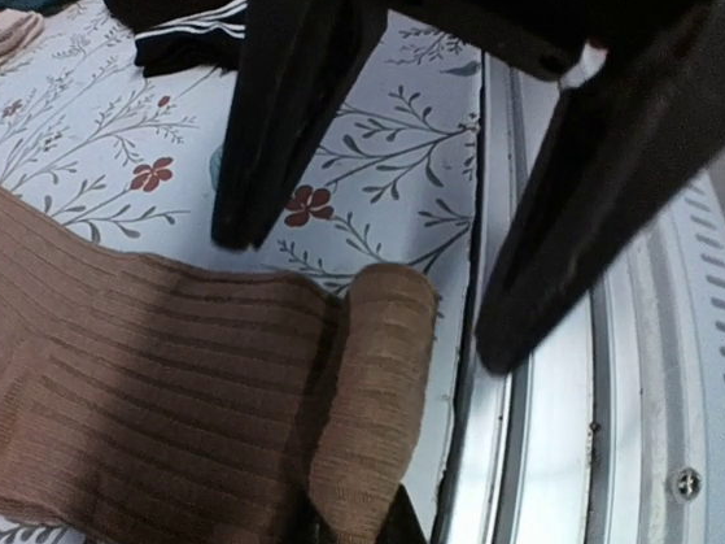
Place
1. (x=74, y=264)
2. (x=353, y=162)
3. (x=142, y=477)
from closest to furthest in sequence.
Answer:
1. (x=142, y=477)
2. (x=74, y=264)
3. (x=353, y=162)

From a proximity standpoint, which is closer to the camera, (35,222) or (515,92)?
(35,222)

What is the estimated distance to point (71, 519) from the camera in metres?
0.081

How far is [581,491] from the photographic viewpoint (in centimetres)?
10.3

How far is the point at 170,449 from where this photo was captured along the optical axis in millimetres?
94

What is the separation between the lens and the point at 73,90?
182 millimetres

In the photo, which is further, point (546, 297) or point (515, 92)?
point (515, 92)

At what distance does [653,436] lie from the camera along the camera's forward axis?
0.110 m

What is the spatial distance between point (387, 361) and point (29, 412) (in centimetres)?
9.8

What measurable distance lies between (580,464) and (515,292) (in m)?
0.071

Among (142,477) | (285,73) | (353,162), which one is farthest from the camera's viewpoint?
(353,162)

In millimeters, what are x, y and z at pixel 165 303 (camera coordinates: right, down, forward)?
(-55, 9, 115)

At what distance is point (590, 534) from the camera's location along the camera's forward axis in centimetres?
9.7

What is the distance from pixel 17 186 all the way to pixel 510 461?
21.1 cm

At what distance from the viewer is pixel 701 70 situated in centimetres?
4.8

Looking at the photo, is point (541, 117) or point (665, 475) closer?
point (665, 475)

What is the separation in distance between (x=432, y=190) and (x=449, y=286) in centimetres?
4.0

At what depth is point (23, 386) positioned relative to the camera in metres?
0.096

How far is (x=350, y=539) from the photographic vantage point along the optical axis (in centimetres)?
6.9

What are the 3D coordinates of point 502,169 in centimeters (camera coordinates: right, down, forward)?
(5.5, -4.0, 16.6)

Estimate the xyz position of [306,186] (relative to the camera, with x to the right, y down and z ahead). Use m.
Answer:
(-0.020, -0.030, 0.153)

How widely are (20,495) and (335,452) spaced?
3.43 inches

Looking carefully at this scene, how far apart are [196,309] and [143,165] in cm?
7.7
